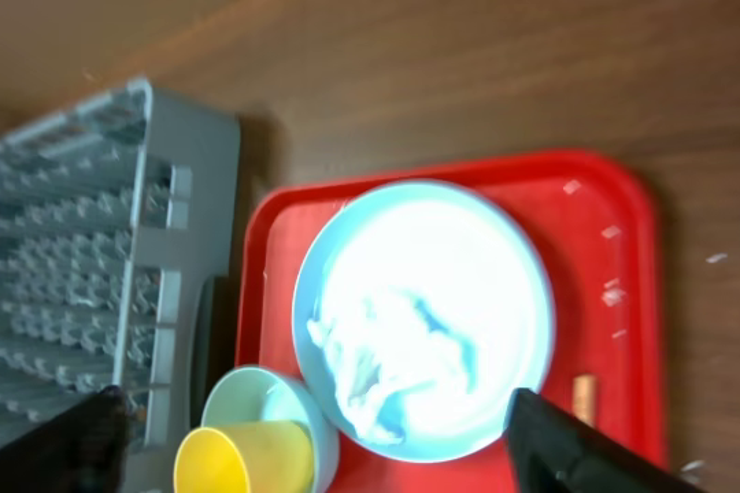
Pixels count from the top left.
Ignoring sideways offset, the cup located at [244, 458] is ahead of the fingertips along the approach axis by 12.7 centimeters.
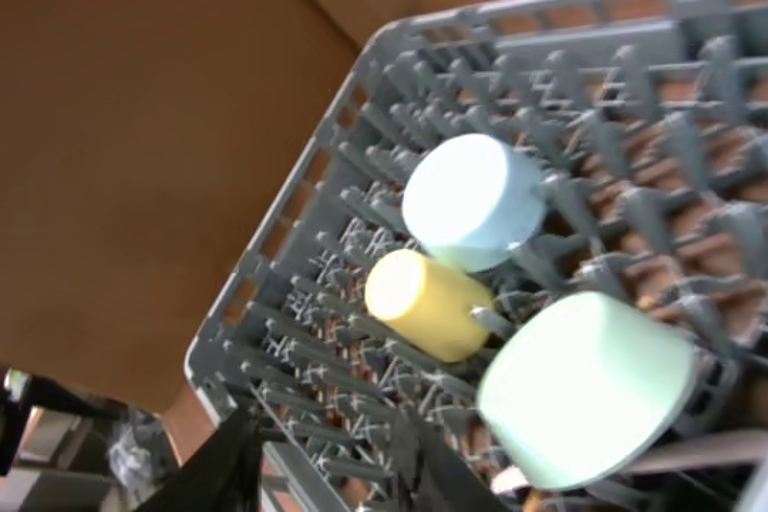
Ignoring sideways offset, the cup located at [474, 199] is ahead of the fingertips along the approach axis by 26.6 centimeters.
